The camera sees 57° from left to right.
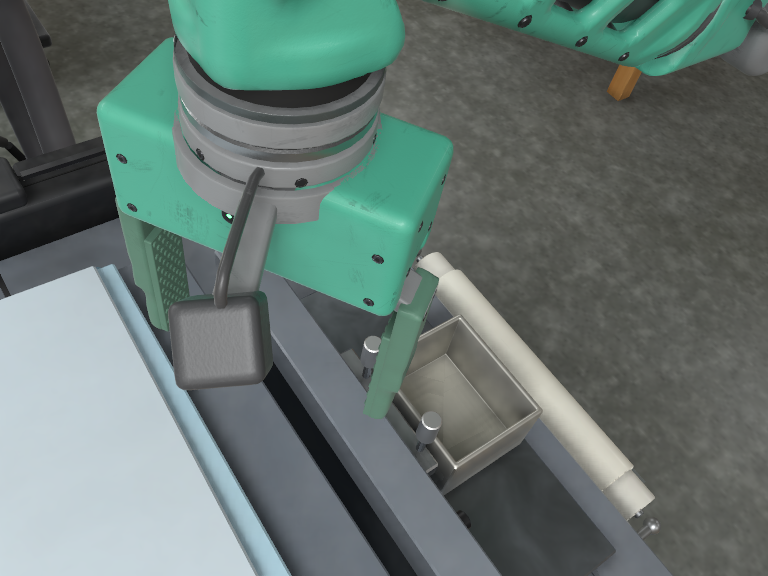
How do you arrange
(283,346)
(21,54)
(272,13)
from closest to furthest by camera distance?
(272,13) < (283,346) < (21,54)

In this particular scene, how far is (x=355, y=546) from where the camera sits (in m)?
0.553

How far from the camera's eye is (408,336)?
279 mm

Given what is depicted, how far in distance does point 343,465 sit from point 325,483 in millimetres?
74

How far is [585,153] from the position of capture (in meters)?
2.327

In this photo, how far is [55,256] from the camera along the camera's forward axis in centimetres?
83.7

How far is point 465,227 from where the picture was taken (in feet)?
6.753

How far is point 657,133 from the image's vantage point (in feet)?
8.011

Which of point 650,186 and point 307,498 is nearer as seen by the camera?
point 307,498

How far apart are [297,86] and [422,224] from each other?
64mm

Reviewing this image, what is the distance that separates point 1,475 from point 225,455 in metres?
0.162

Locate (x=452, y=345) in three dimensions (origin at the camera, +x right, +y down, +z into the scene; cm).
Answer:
(7.6, 6.4, 79.1)

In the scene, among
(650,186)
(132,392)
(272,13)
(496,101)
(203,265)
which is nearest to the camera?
(272,13)

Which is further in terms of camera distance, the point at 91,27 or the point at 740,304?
the point at 91,27

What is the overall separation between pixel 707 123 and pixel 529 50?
68.5cm

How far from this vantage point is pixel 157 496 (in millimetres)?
522

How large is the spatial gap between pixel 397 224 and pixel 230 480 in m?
0.391

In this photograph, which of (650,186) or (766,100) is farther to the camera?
(766,100)

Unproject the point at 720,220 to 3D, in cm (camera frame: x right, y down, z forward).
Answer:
(105.6, -21.2, 222.7)

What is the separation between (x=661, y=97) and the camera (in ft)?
8.427

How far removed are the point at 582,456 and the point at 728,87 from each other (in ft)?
7.640

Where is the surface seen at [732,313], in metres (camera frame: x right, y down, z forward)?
(0.985, 0.072, 2.006)

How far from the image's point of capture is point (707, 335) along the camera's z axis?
1947mm
